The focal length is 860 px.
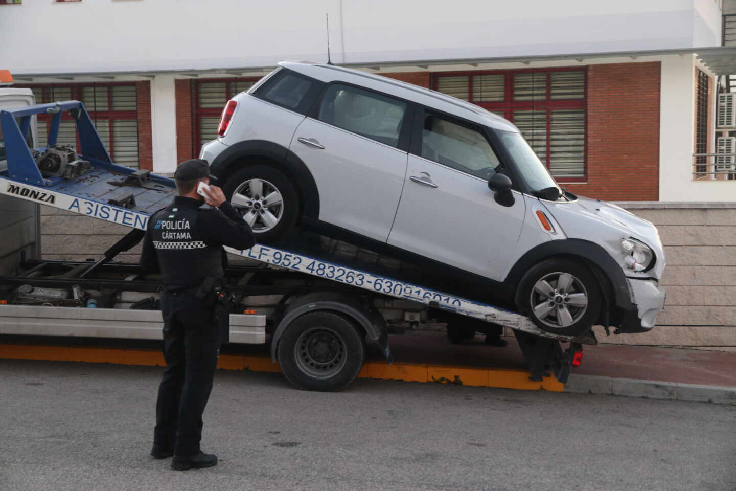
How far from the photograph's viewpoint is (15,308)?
25.8ft

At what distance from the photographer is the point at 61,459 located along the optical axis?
5.27 metres

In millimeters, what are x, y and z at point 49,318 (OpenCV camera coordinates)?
(-2908, 665, 7828)

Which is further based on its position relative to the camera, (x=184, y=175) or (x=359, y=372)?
(x=359, y=372)

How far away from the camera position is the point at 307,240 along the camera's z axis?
7547 mm

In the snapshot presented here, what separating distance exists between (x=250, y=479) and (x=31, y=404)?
99.2 inches

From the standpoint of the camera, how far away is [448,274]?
743 centimetres

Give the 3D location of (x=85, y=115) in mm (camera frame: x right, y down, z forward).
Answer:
(-2927, -1346, 8875)

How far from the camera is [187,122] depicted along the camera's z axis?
65.2ft

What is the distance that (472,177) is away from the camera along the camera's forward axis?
7355 millimetres

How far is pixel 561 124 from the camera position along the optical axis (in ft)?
60.5

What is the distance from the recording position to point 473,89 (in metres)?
18.7

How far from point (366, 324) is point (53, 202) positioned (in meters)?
2.95

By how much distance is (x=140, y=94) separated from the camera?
65.7 feet

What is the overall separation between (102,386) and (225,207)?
3016 mm

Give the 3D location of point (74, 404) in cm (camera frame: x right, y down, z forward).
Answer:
(-231, 125, 675)

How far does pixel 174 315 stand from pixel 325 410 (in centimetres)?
221

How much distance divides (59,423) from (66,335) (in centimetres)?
181

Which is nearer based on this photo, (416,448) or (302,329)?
(416,448)

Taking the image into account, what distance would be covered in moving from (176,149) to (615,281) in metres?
14.6

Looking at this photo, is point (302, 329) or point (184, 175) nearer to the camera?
point (184, 175)
